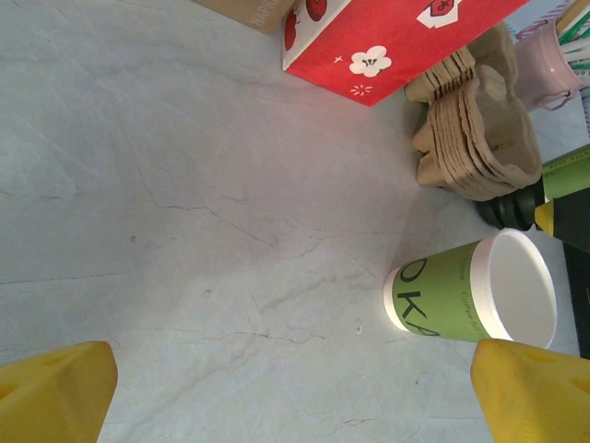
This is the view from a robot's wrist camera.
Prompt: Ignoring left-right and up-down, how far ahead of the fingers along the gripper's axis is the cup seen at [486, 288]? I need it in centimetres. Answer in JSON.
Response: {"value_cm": 12.5}

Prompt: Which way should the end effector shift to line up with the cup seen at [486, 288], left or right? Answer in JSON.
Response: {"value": "right"}

